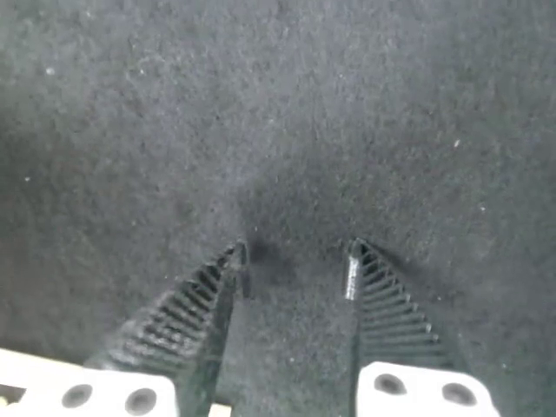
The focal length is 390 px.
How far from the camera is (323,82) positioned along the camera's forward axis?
11.2 centimetres

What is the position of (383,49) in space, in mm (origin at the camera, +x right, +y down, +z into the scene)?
(30, -42, 109)

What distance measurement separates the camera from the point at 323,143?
11.6cm

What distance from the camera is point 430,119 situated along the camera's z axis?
11.1cm

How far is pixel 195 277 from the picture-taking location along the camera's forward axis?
0.344ft

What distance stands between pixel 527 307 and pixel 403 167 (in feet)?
0.187

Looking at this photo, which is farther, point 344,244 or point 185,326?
point 344,244

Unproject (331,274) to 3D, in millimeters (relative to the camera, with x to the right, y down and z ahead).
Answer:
(18, 23, 124)

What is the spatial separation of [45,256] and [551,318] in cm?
16.2

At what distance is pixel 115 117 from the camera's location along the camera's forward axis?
120 mm

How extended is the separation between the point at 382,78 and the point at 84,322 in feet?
0.411

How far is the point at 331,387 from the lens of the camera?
13.3 cm

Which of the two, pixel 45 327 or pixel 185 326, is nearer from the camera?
pixel 185 326

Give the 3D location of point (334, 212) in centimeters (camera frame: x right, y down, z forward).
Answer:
(1.9, 0.3, 12.0)

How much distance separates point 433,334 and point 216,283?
0.054 metres

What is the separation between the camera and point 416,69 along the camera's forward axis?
10.9cm

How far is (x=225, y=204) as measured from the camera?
0.403 feet

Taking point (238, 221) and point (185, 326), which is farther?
point (238, 221)

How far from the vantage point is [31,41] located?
117 millimetres

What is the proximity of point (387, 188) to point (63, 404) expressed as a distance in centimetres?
9.4

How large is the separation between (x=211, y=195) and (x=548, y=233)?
9.9cm
